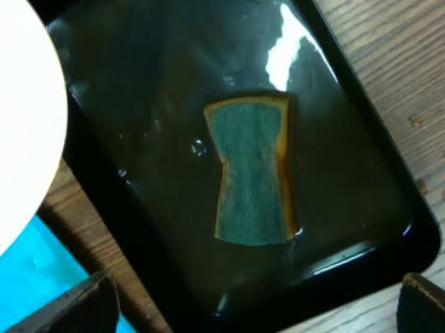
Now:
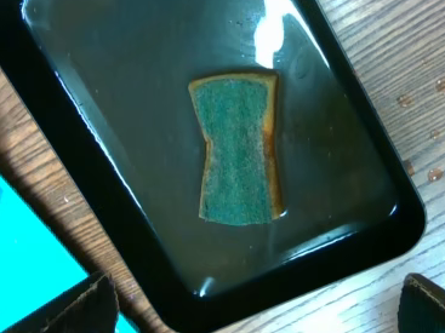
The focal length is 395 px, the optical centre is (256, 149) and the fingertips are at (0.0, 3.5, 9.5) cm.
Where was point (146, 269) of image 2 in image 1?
[161, 288]
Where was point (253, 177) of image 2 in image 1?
[268, 198]
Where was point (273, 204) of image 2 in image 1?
[288, 223]
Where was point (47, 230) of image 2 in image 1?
[66, 250]
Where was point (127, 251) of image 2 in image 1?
[143, 270]
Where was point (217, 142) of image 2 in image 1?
[233, 164]
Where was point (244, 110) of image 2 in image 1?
[258, 133]
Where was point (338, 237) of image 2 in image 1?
[354, 256]
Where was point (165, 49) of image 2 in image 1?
[181, 74]
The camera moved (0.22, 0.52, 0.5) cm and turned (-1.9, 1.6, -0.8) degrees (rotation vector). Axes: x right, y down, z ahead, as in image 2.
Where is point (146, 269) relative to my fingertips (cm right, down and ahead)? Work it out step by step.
In image 1: (161, 288)
Lens distortion: small
Without the rotation = (161, 288) rotated by (1.9, -1.6, 0.8) degrees = (149, 273)
Shift in y = 273 − 269 = 4 px, too small to triangulate
Depth ≈ 27.7 cm
Right of the camera = (x − centre x) × depth ÷ focal length = (146 − 256) × 27.7 ÷ 395 = -7.7 cm
Down from the camera = (y − centre y) × depth ÷ focal length = (269 − 149) × 27.7 ÷ 395 = 8.4 cm
Offset = (right, down, depth) − fingertips = (-7.7, 8.4, 27.7) − (0.0, 3.5, 9.5) = (-7.7, 4.9, 18.2) cm
Is that point where the fingertips would close? no
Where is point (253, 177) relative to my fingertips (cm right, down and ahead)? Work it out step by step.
In image 1: (268, 198)
Lens distortion: small
Without the rotation = (268, 198) rotated by (1.9, -1.6, 0.8) degrees = (256, 185)
Shift in y = 185 − 177 = 8 px, too small to triangulate
Depth ≈ 25.0 cm
Right of the camera = (x − centre x) × depth ÷ focal length = (253 − 256) × 25.0 ÷ 395 = -0.2 cm
Down from the camera = (y − centre y) × depth ÷ focal length = (177 − 149) × 25.0 ÷ 395 = 1.8 cm
Offset = (right, down, depth) − fingertips = (-0.2, 1.8, 25.0) − (0.0, 3.5, 9.5) = (-0.2, -1.7, 15.5) cm
Is that point where the fingertips would close? no
